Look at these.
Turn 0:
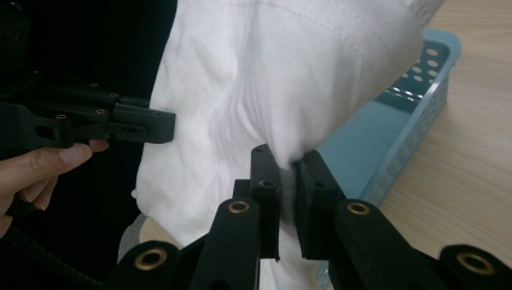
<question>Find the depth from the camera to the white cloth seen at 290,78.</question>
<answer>Approx. 8.9 centimetres</answer>
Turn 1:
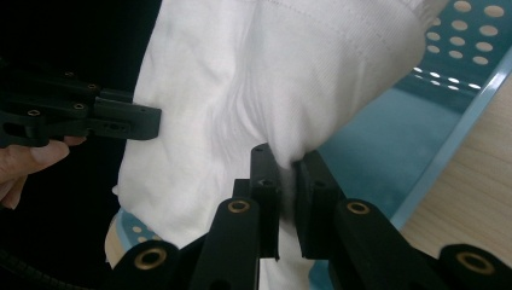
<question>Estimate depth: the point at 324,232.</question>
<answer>Approx. 7.6 centimetres</answer>
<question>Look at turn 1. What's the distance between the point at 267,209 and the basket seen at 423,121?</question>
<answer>Approx. 18.9 centimetres</answer>
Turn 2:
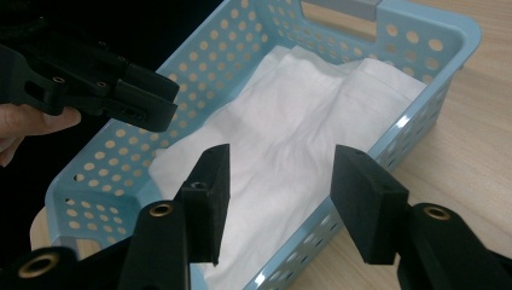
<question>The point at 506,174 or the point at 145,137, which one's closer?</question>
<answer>The point at 506,174</answer>
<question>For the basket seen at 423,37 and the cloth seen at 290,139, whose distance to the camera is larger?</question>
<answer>The cloth</answer>
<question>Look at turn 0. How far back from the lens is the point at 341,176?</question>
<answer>Approx. 30.4 centimetres</answer>
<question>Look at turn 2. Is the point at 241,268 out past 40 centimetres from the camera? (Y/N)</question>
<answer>N</answer>
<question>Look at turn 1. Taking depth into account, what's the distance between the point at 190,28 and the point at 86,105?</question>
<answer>Approx. 7.9 centimetres</answer>
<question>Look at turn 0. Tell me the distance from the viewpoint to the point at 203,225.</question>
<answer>Approx. 19.3 centimetres</answer>
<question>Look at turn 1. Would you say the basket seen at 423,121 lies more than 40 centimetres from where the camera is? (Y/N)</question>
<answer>N</answer>
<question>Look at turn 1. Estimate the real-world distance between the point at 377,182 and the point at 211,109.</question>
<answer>Approx. 14.7 centimetres</answer>
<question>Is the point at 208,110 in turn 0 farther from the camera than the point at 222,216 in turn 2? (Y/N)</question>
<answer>Y</answer>
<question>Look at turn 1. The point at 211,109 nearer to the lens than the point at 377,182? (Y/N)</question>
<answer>Y</answer>
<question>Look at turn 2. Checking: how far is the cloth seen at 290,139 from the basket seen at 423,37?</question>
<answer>Approx. 11.8 centimetres</answer>
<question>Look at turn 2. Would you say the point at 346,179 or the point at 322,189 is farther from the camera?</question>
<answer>The point at 322,189</answer>
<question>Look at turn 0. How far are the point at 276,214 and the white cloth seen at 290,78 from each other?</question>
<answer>Approx. 4.5 centimetres</answer>
